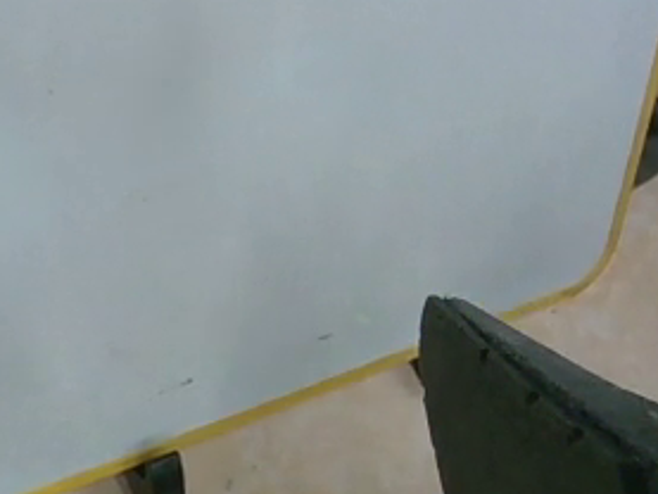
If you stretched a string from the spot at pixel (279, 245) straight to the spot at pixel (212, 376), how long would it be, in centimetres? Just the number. 5.5
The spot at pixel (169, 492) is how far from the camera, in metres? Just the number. 0.375
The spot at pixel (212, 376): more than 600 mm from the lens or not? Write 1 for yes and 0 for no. 0
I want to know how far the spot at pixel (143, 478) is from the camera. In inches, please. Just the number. 14.7
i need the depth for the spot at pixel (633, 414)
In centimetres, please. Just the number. 11.2
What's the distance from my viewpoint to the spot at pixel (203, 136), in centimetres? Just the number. 32.8
